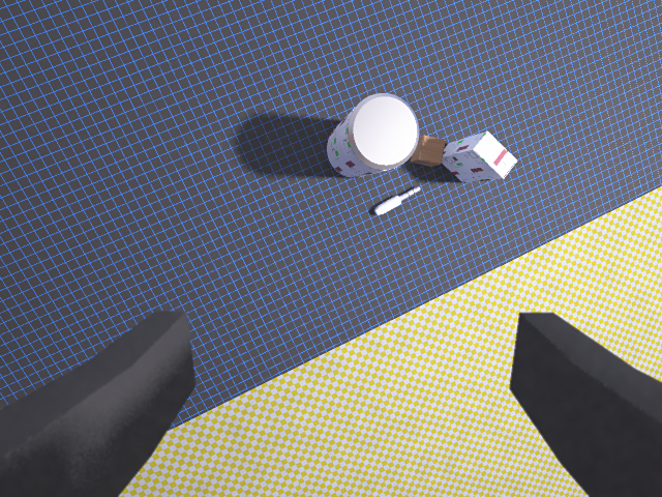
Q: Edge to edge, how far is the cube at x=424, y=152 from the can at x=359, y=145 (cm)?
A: 4.0
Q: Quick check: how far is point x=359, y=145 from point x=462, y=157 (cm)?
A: 15.4
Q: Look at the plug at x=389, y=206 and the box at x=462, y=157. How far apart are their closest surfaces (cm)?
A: 4.3
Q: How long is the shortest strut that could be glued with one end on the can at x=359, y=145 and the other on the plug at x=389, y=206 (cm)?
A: 4.0
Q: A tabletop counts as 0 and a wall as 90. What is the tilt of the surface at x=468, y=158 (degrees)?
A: 90
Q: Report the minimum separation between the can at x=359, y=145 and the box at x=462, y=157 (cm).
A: 7.5
